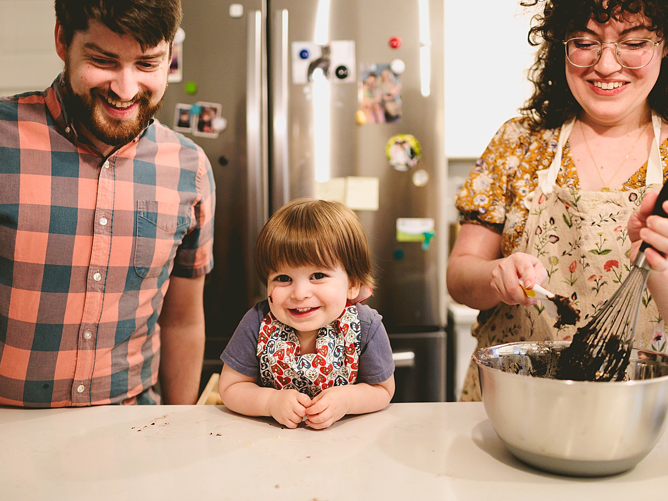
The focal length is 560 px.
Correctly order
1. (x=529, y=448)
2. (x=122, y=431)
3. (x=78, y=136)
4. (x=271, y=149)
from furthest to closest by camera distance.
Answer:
(x=271, y=149) > (x=78, y=136) > (x=122, y=431) > (x=529, y=448)

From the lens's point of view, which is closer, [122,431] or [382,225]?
[122,431]

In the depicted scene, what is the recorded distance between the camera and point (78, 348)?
1.06 meters

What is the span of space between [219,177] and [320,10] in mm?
699

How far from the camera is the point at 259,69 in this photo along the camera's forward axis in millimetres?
1999

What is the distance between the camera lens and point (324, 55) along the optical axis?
2.03 meters

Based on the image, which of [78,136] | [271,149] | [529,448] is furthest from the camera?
[271,149]

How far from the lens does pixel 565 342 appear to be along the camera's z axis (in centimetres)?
83

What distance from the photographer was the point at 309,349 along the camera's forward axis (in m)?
0.94

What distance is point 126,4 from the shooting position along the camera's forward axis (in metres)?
0.90

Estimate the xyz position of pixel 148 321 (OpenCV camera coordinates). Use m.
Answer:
(-0.38, 0.15, 1.15)

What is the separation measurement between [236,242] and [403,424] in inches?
51.0

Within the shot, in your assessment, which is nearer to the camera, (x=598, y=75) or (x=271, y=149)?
(x=598, y=75)

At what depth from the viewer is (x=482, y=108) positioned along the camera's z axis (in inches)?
95.9

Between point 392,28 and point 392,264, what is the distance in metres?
0.86

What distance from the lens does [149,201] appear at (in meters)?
1.10

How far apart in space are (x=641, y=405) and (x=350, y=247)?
46 cm

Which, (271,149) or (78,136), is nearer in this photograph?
(78,136)

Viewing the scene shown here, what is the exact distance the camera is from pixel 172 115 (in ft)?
6.57

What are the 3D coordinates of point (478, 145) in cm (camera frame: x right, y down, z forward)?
(63, -45, 246)

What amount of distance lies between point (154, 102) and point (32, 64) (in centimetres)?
155

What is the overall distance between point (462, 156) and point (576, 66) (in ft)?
4.71

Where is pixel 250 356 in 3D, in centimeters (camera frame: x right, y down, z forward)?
(-14, 18, 93)
